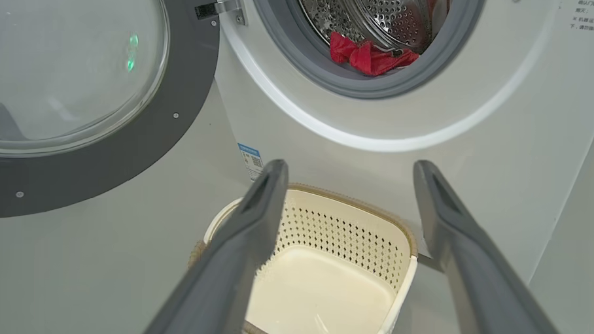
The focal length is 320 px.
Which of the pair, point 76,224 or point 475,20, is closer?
point 475,20

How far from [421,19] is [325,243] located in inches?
20.12

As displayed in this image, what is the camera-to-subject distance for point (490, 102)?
1.023 ft

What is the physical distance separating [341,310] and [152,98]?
39.9 cm

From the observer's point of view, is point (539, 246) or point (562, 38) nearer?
point (562, 38)

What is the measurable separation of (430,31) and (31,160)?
0.701 m

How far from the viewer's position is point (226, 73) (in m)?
0.553

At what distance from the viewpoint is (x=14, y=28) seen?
311mm

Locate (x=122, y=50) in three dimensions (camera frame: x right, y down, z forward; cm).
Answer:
(-20.2, -13.6, 38.5)

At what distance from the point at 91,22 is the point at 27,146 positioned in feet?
0.476

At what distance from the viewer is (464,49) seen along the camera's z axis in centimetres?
30.7

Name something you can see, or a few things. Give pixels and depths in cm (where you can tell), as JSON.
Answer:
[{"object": "machine", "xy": [486, 158], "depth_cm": 34.2}, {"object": "black ring", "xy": [191, 80]}]

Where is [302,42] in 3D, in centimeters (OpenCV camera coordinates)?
(0.8, -18.6, 46.9)

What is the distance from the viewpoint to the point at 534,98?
0.901 feet

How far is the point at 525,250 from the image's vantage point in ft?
1.259

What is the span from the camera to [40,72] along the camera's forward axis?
1.106ft

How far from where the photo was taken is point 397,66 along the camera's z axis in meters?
0.454

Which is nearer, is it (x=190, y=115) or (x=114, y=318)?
(x=190, y=115)
